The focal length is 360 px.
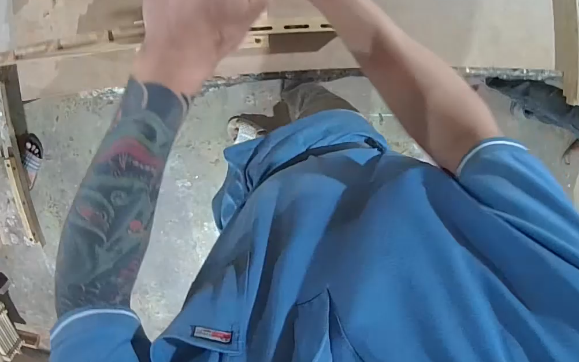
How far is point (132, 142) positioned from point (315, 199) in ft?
0.700

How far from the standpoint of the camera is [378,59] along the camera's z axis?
1.079 feet

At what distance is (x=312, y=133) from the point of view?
0.586 m

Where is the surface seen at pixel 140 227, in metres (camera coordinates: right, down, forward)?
(-0.113, 0.038, 0.255)

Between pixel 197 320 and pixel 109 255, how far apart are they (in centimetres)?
8.2

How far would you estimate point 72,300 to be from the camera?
232mm

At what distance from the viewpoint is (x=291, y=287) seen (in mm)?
264

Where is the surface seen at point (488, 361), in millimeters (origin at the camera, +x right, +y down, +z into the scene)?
(110, 101, 154)

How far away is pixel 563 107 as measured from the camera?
0.909 m

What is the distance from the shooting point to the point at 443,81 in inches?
12.04

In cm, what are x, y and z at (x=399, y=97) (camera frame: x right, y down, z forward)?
(11.0, -8.0, 33.2)

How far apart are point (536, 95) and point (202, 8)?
4.148 ft

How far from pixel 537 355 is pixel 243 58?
500 mm

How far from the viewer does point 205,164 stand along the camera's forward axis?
1431mm

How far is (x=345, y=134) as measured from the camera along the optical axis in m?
0.575

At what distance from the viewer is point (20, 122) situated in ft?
3.897
